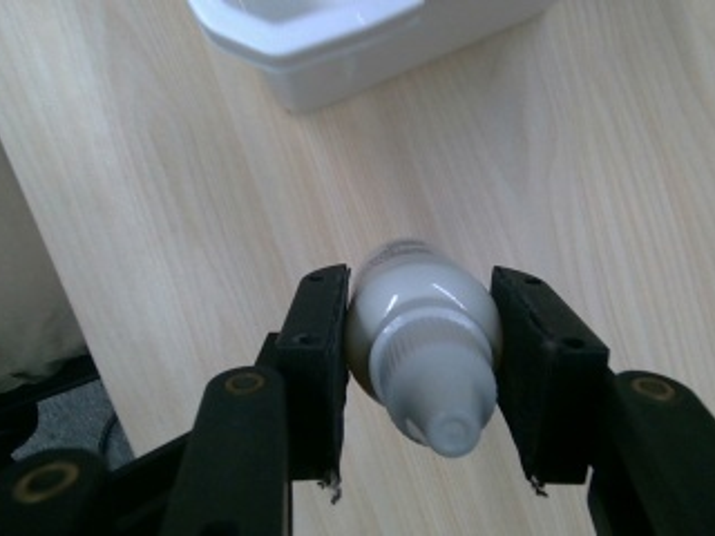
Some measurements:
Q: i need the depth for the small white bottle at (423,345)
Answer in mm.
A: 76 millimetres
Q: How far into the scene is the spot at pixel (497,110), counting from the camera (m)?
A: 0.254 metres
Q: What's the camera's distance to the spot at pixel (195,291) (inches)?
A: 9.8 inches
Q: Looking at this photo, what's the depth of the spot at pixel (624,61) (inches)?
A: 10.1 inches
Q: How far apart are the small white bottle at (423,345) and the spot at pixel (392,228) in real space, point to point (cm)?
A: 18.3 centimetres
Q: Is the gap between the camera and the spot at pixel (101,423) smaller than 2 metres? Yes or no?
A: yes
